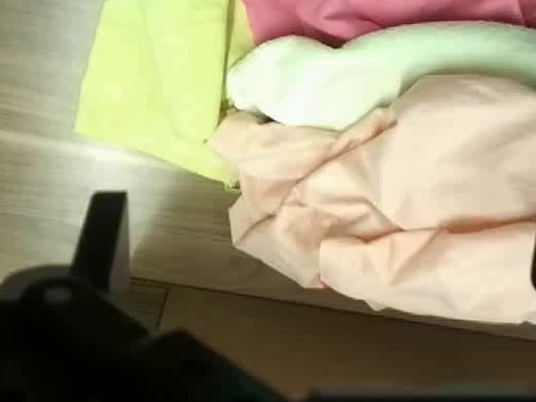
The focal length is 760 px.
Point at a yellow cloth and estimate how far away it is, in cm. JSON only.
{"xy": [171, 30], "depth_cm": 58.6}
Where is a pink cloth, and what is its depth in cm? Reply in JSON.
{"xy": [383, 210], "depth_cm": 57.4}
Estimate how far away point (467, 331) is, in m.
0.71
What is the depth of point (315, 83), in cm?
58.0
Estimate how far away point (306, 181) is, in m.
0.61
